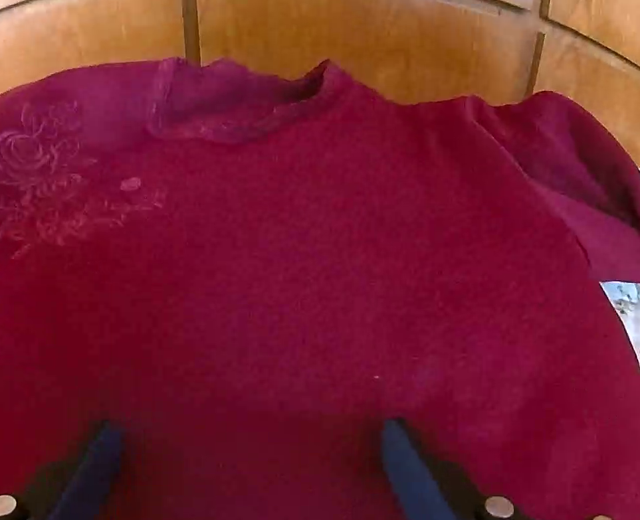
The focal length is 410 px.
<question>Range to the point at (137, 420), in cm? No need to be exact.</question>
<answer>Along the camera's viewing axis, the point at (137, 420) is 10 centimeters out.</answer>
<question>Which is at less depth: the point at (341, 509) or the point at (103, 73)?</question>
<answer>Of the two, the point at (341, 509) and the point at (103, 73), the one nearest the camera is the point at (341, 509).</answer>
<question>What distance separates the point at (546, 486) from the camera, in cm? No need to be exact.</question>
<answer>The distance between the lens and the point at (546, 486) is 10 centimeters.</answer>
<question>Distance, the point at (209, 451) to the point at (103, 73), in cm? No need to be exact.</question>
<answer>The distance separating the point at (209, 451) and the point at (103, 73) is roughly 25 centimeters.</answer>
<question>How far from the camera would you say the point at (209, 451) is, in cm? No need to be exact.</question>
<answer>The point at (209, 451) appears at a camera distance of 10 centimeters.</answer>
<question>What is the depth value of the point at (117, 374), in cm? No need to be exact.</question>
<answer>Seen from the camera, the point at (117, 374) lies at a depth of 11 centimeters.</answer>
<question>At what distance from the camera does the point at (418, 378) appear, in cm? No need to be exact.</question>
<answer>The z-distance from the camera to the point at (418, 378) is 13 centimeters.</answer>
